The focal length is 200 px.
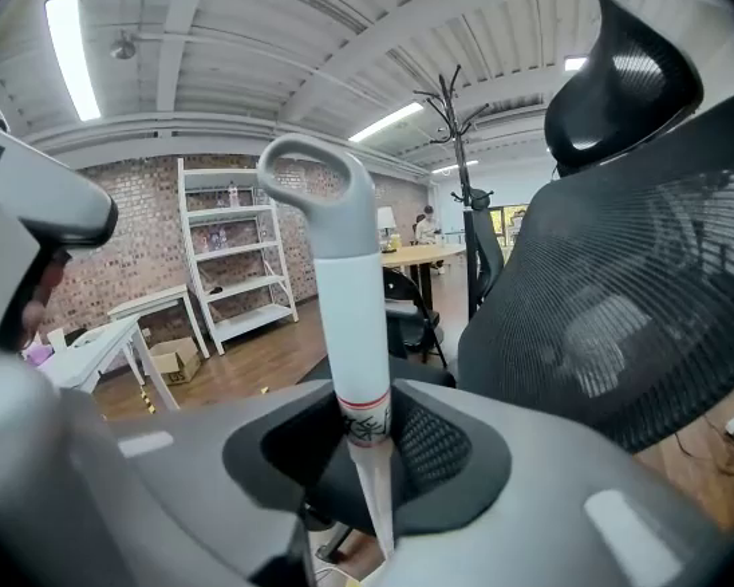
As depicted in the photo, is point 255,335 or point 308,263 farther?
point 308,263

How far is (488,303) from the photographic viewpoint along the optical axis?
43.9 centimetres

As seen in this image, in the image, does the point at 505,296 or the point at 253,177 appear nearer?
the point at 505,296

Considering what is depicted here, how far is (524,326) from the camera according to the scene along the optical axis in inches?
10.67

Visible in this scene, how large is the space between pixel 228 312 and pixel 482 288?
111.49 inches

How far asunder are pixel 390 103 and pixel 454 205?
2.888 m

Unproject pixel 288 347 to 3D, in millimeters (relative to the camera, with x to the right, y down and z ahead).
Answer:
(-760, 532, 1883)

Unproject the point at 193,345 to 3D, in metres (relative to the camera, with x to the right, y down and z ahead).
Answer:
(-1.680, 0.521, 1.609)

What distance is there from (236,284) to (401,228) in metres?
3.954

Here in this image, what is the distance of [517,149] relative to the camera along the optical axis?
3.425m

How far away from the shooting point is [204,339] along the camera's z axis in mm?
2160

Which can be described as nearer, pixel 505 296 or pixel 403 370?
pixel 505 296

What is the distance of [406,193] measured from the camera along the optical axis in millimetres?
5016

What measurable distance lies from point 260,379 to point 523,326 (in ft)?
5.517

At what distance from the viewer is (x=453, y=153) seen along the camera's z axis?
159.52 inches

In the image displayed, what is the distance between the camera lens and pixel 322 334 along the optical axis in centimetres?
209.4

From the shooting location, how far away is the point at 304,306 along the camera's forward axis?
10.073 ft

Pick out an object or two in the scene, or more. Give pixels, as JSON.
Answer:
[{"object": "office chair", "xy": [643, 292]}]
